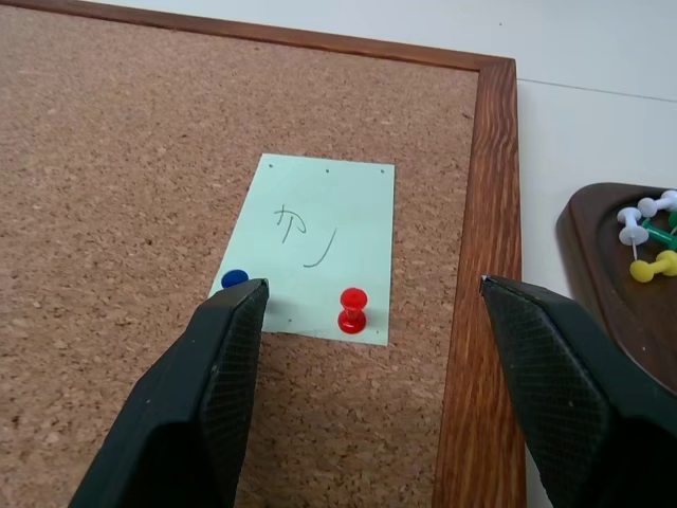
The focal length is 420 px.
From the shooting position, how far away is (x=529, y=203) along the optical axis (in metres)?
0.166

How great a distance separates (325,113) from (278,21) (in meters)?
0.140

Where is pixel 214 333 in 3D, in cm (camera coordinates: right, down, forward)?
(-2.2, 1.5, 7.6)

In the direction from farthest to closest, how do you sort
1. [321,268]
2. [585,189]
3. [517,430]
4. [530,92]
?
[530,92]
[585,189]
[321,268]
[517,430]

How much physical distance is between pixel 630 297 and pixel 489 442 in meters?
0.072

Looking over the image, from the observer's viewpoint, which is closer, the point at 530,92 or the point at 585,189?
the point at 585,189

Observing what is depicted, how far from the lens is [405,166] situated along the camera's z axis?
16.1 cm

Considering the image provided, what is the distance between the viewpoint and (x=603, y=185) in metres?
0.159

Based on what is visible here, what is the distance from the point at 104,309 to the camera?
0.114 m

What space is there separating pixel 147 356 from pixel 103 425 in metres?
0.018

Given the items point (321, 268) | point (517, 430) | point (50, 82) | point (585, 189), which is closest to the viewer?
point (517, 430)

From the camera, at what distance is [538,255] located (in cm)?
14.7

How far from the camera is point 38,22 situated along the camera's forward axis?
0.247 metres

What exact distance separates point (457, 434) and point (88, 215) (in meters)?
0.130

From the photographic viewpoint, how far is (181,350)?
0.072 meters

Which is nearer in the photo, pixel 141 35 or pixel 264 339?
pixel 264 339

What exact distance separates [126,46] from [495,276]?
0.759 ft

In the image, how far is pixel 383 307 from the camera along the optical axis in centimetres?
11.8

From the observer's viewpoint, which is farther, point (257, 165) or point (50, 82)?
point (50, 82)

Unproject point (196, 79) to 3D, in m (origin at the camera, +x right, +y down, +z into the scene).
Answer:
(-0.067, -0.085, 0.204)

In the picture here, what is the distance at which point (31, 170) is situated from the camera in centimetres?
15.3

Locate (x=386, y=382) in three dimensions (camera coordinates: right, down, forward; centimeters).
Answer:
(1.4, 3.2, 10.3)
